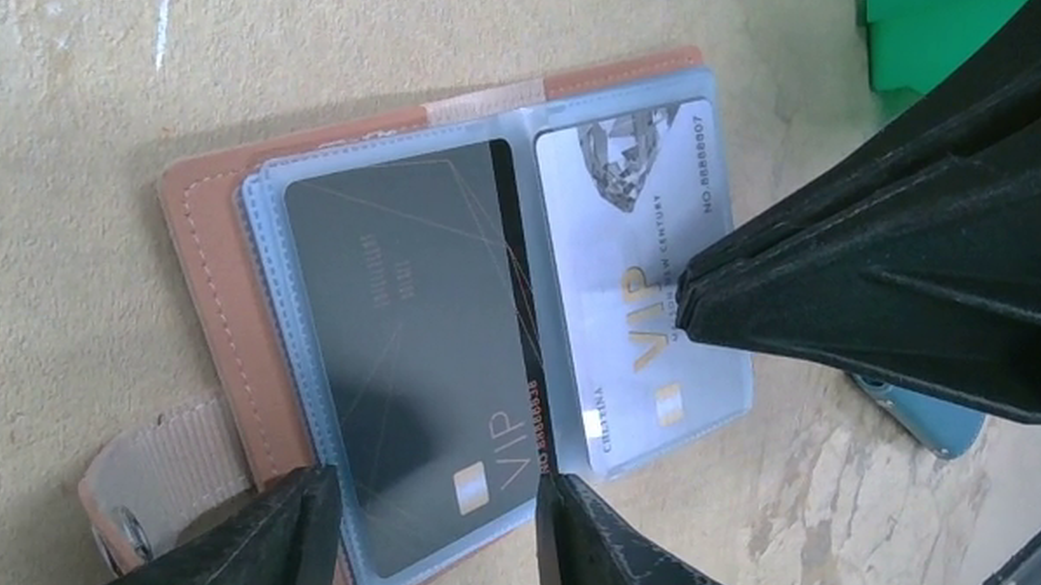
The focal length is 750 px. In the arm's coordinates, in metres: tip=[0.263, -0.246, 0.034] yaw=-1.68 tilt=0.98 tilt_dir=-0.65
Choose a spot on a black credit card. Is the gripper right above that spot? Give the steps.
Black credit card: pixel (406, 227)
Where the gripper would land: (401, 476)
Offset right in the image ≈ -0.001 m
Offset up in the image ≈ 0.052 m
Image right, in the arm's axes = (cos(yaw), sin(yaw)) = (cos(-1.68), sin(-1.68)) = (-0.109, -0.994)
Image up, in the arm's axes = (-sin(yaw), cos(yaw)) = (0.994, -0.109)
Move = offset right × image right + offset up × image up = -0.001 × (-0.109, -0.994) + 0.052 × (0.994, -0.109) = (0.052, -0.005) m
New position = tip + move = (0.263, -0.246) + (0.052, -0.005) = (0.315, -0.251) m
Distance to move = √(0.052² + (-0.005)²) = 0.052 m
Lined up (within 0.02 m)? 0.052 ≥ 0.02, so no
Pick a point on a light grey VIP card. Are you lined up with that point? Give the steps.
Light grey VIP card: pixel (636, 192)
Where the gripper would land: (401, 476)
Offset right in the image ≈ 0.060 m
Offset up in the image ≈ 0.065 m
Image right, in the arm's axes = (cos(yaw), sin(yaw)) = (cos(-1.68), sin(-1.68)) = (-0.109, -0.994)
Image up, in the arm's axes = (-sin(yaw), cos(yaw)) = (0.994, -0.109)
Move = offset right × image right + offset up × image up = 0.060 × (-0.109, -0.994) + 0.065 × (0.994, -0.109) = (0.058, -0.067) m
New position = tip + move = (0.263, -0.246) + (0.058, -0.067) = (0.321, -0.313) m
Distance to move = √(0.058² + (-0.067)²) = 0.089 m
Lined up (within 0.02 m)? 0.089 ≥ 0.02, so no
